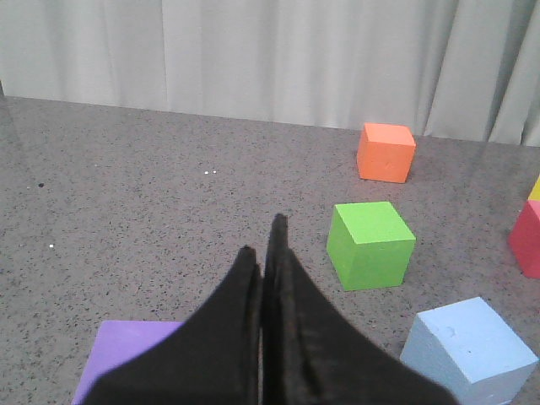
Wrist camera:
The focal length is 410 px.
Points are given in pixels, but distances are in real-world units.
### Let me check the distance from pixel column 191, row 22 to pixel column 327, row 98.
approximately 24.7 centimeters

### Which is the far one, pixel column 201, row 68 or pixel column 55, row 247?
pixel column 201, row 68

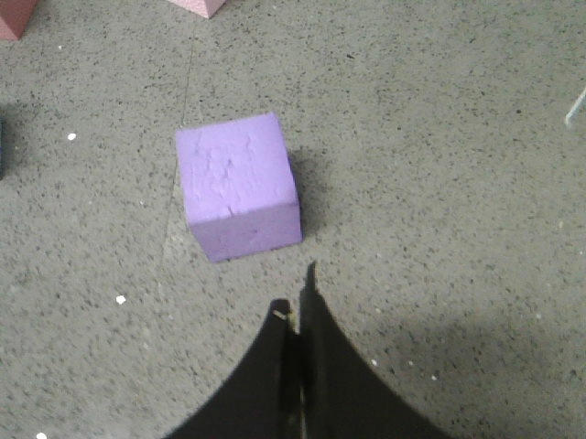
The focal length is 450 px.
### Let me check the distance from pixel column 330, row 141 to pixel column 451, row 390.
approximately 17.2 centimeters

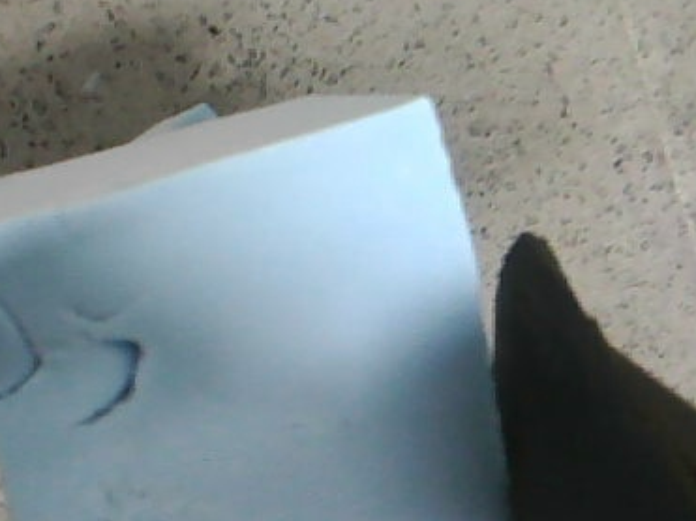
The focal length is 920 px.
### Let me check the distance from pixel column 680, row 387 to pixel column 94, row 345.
approximately 22.6 centimeters

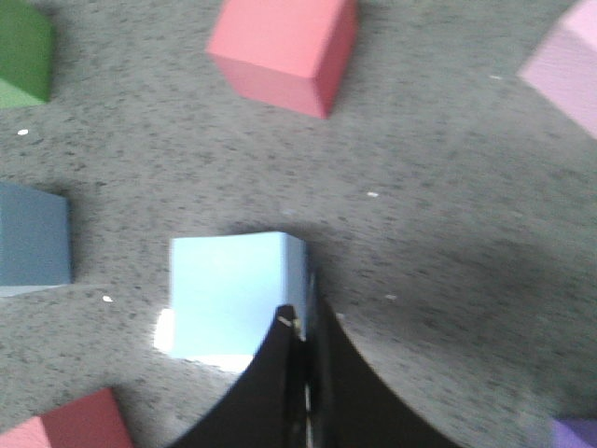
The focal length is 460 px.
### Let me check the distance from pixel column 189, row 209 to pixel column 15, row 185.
approximately 9.9 centimeters

